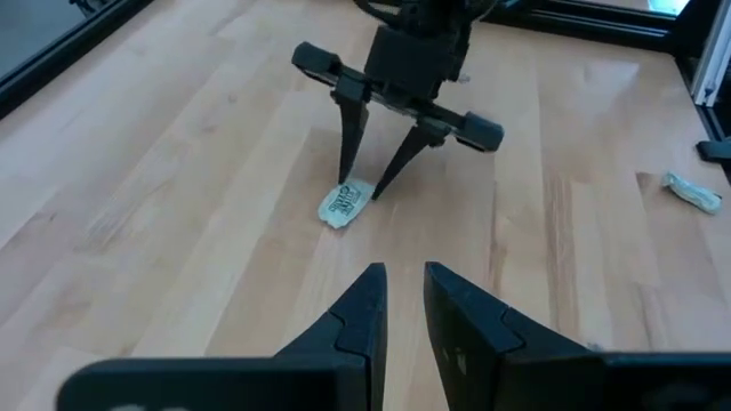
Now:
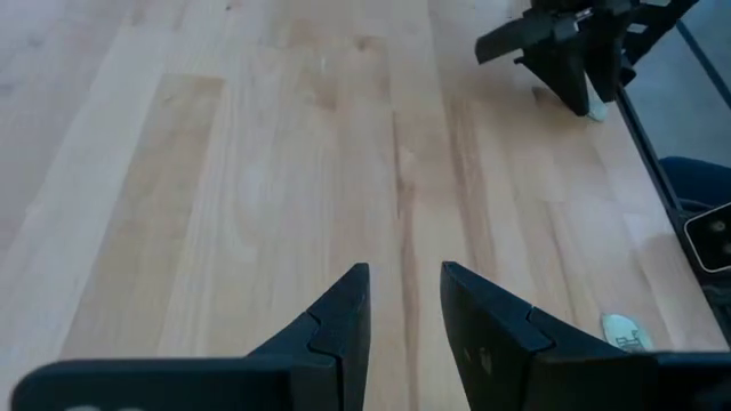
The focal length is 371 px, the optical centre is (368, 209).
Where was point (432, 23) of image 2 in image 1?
[541, 106]
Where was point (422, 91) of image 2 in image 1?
[524, 166]
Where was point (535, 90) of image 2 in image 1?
[638, 176]
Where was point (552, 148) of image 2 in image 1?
[652, 235]
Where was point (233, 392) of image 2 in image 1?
on the gripper
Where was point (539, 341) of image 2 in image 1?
on the gripper
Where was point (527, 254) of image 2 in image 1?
[612, 331]
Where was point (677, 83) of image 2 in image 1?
out of view
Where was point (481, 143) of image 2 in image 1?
[577, 219]
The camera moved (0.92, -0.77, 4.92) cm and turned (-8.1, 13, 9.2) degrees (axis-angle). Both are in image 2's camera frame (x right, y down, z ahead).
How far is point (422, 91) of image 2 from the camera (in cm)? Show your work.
Match in image 1: (524, 166)
Lens distortion: small
Without the rotation = (524, 166) rotated by (8.1, -13, -9.2) degrees = (423, 99)
Shift in y = 99 − 91 = 8 px, too small to triangulate
Estimated depth ≈ 32.8 cm
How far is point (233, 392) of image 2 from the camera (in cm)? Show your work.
Match in image 1: it moves with the camera, so can't triangulate
Estimated depth ≈ 3.6 cm
